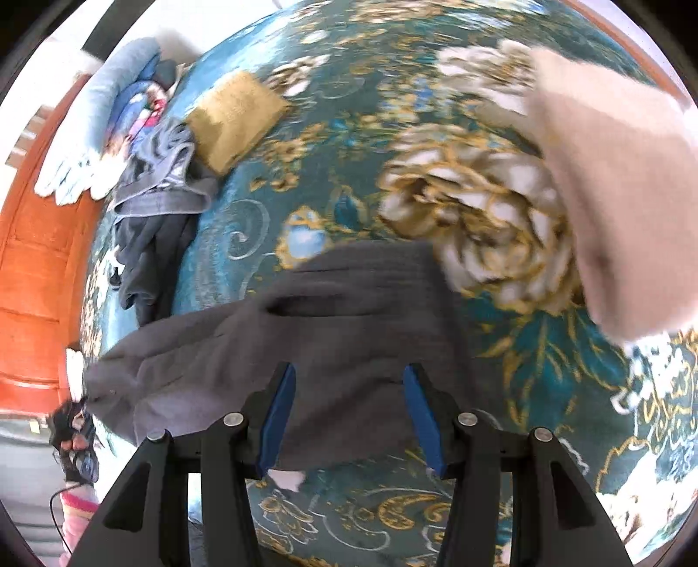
The distance between the camera and the point at <554, 317> comes out to 17.4cm.
The camera sees the point at <356, 471> at a depth of 21.7cm.
The z-distance from the camera to the point at <419, 107> is 25.7cm.
Looking through the camera, the point at <502, 282> is about 19.8cm away.
Looking at the point at <370, 128> and the point at <449, 199>, the camera sits closer to the point at <449, 199>.
